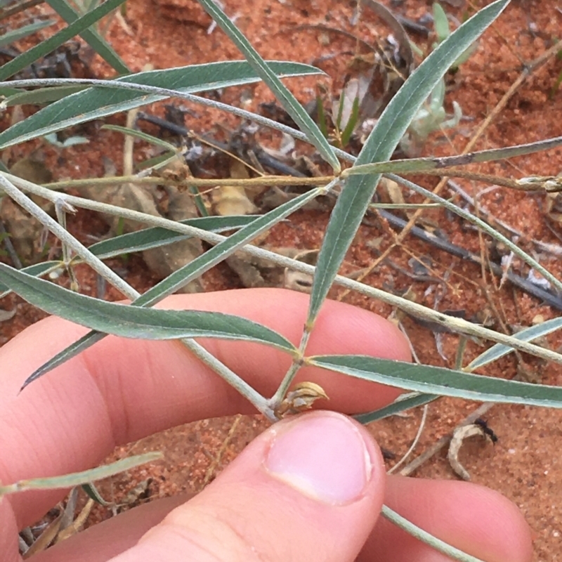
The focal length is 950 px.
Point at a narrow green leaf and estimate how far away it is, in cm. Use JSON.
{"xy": [181, 272], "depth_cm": 13.5}
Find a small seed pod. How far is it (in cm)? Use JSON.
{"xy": [301, 398], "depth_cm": 14.6}
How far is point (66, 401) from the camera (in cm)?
19.2
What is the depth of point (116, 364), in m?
0.20
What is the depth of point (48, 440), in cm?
18.6
